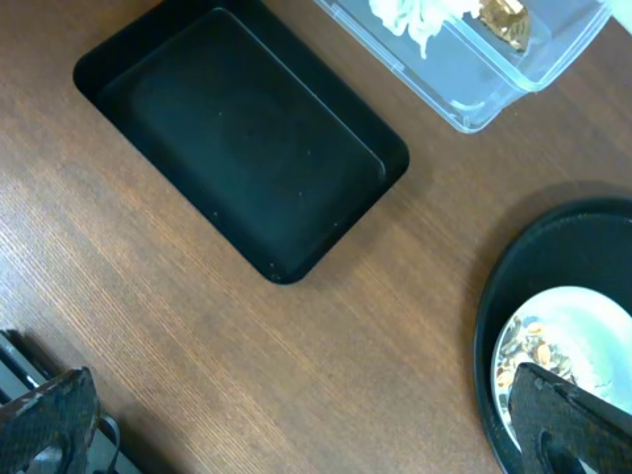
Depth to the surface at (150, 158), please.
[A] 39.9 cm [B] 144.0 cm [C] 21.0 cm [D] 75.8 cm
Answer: A
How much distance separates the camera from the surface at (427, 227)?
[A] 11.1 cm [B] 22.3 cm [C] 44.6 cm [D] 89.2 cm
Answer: C
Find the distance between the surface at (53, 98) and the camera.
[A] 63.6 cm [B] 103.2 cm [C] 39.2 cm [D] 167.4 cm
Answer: C
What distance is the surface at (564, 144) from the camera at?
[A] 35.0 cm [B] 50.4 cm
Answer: B
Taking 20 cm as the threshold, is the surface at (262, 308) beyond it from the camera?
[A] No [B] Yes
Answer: B
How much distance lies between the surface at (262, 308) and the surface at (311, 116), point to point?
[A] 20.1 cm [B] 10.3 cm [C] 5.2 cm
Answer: A
